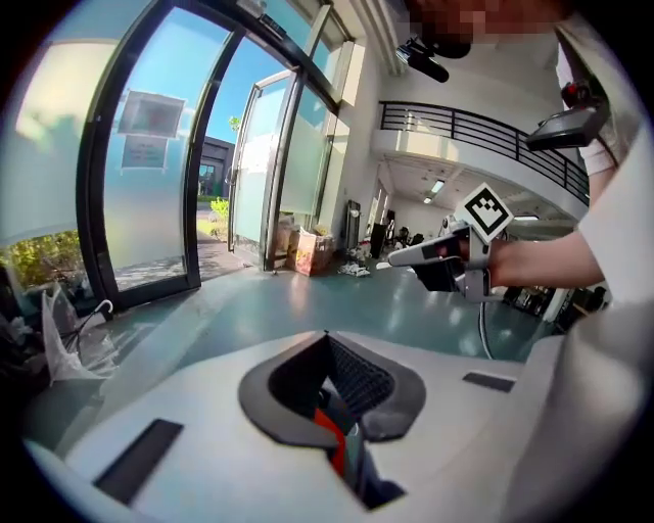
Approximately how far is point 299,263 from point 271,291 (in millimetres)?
630

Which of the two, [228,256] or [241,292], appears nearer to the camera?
[241,292]

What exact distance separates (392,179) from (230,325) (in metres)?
6.677

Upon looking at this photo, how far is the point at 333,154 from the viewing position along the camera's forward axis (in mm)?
2146

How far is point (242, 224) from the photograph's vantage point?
180.2 cm

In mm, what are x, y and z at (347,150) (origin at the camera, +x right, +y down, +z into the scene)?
(350, -1722, 2112)

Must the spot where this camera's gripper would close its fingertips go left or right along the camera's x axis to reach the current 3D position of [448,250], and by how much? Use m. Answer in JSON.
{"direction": "right", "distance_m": 0.165}

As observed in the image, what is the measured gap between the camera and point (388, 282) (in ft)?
7.499

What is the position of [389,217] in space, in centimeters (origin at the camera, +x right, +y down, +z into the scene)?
(321.4, -216.3, 725.2)

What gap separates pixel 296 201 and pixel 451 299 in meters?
2.829

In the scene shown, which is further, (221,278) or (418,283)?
(418,283)

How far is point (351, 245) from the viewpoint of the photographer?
119.59 inches

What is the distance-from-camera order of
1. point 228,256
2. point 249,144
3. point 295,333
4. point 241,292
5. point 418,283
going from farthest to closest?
point 418,283
point 228,256
point 249,144
point 241,292
point 295,333

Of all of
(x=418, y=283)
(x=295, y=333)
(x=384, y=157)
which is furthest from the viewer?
(x=384, y=157)

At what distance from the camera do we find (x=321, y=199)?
239.9 cm

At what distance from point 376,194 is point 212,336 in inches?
244.09

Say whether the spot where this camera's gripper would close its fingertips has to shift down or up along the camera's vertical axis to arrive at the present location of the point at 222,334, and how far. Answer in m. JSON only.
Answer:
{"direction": "down", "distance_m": 0.421}

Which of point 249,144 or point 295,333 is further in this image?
point 249,144

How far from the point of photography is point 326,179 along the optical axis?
228.7cm

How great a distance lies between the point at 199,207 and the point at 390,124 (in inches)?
216.27

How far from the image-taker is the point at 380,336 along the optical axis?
1.119 m

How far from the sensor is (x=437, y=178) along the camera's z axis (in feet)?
12.046

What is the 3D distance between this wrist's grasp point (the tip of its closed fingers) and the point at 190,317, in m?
1.256

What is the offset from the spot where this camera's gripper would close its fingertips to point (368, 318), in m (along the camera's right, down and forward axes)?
(0.382, 0.479, 1.223)

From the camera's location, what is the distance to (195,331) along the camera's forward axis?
759 millimetres

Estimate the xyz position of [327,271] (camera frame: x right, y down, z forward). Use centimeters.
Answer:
(2.6, 16.1, 221.8)

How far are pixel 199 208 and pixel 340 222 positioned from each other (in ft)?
13.680
